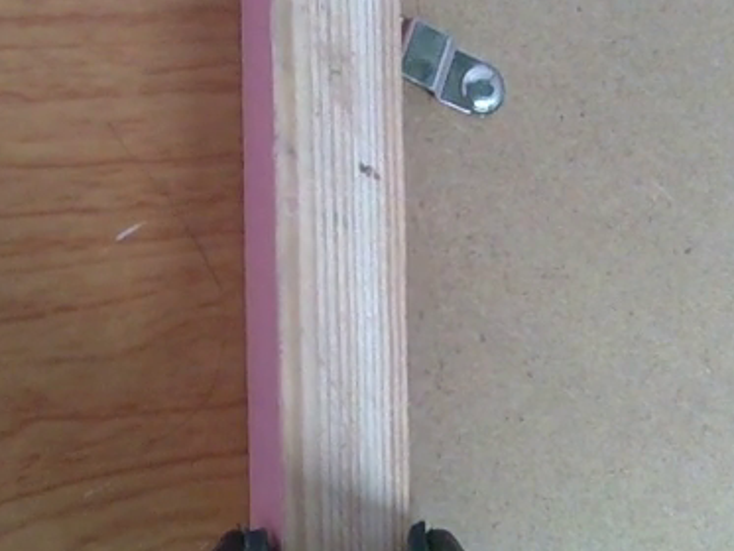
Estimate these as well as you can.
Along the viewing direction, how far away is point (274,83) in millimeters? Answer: 82 millimeters
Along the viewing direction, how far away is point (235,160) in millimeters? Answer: 104 millimeters
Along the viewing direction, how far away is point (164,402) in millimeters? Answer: 99 millimeters
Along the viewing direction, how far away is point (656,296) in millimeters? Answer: 119 millimeters
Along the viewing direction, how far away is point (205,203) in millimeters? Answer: 102 millimeters
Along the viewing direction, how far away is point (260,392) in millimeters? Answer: 93 millimeters
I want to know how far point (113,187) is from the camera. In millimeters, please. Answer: 98 millimeters
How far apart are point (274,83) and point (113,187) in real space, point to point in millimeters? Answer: 29 millimeters
